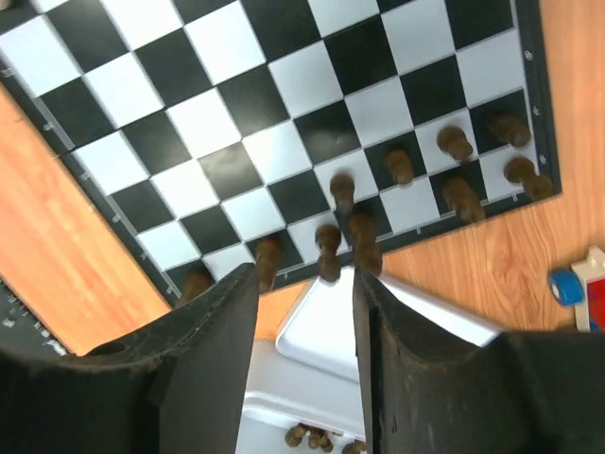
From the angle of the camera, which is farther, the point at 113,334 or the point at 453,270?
the point at 113,334

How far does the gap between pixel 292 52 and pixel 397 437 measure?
19.4cm

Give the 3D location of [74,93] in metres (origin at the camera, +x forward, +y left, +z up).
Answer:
(0.227, 0.125, 0.074)

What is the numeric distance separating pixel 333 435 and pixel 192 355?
0.370m

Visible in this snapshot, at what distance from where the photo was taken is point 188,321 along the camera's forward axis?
9.2 centimetres

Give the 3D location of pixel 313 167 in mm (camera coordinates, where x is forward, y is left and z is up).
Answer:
(245, -7, 36)

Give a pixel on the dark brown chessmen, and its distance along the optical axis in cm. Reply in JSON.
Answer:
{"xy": [453, 143], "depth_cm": 21.7}

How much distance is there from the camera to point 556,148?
23.4 centimetres

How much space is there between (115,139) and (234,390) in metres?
0.184

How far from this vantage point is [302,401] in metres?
0.308

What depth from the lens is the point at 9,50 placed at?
21.7 centimetres

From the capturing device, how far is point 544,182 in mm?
217

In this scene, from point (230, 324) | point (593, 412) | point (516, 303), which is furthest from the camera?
point (516, 303)

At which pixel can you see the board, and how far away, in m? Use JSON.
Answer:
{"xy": [236, 123], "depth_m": 0.232}

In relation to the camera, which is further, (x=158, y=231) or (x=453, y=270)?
(x=453, y=270)

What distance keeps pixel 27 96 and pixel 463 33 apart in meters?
0.238

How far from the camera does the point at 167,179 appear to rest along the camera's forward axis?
25.1 cm

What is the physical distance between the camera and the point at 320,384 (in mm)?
330

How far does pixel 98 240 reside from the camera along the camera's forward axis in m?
0.295
